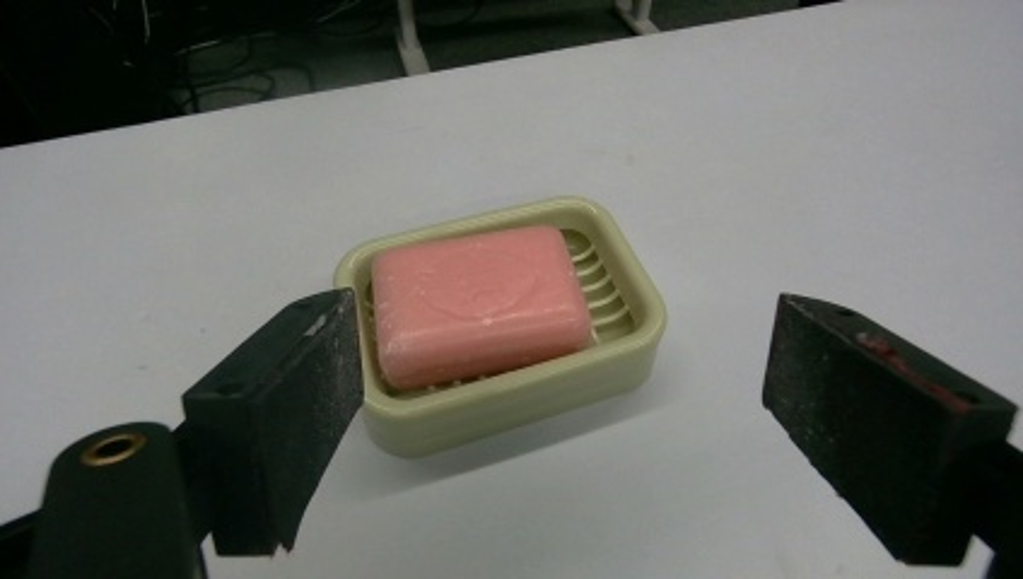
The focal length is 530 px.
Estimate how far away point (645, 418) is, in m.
0.211
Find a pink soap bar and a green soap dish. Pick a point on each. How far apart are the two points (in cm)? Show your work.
Pink soap bar: at (481, 310), depth ≈ 18.8 cm
Green soap dish: at (423, 420), depth ≈ 18.1 cm
Difference across the image ≈ 4.3 cm
Depth difference = 18.8 − 18.1 = 0.7 cm
Distance = √(difference across the image² + depth difference²) = √(4.3² + 0.7²) = 4.4 cm
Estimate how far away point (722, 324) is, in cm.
23.8
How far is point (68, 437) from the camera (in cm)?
20.2
